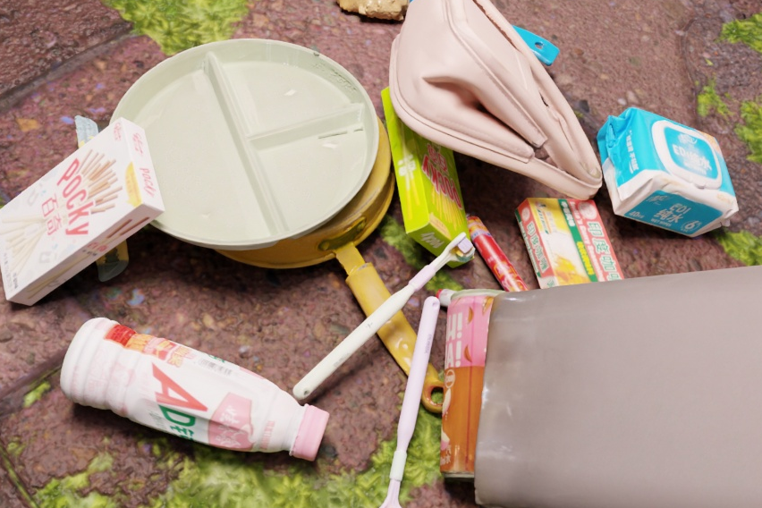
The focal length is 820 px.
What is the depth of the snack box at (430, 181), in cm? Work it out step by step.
Opposite edges: (388, 89), (416, 242)
Actual size ≈ 14.0 cm
Size in the image = √((416 - 388)² + (242 - 89)²) = 156 px
Depth = focal length · actual size / size in the image = 820 · 14.0 / 156 = 73.6 cm
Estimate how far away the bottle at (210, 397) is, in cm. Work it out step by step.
Opposite edges: (66, 351), (323, 436)
Actual size ≈ 20.7 cm
Size in the image = √((323 - 66)² + (436 - 351)²) = 271 px
Depth = focal length · actual size / size in the image = 820 · 20.7 / 271 = 62.6 cm
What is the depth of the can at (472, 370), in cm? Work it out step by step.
Opposite edges: (477, 290), (446, 476)
Actual size ≈ 15.0 cm
Size in the image = √((477 - 446)² + (476 - 290)²) = 189 px
Depth = focal length · actual size / size in the image = 820 · 15.0 / 189 = 65.1 cm
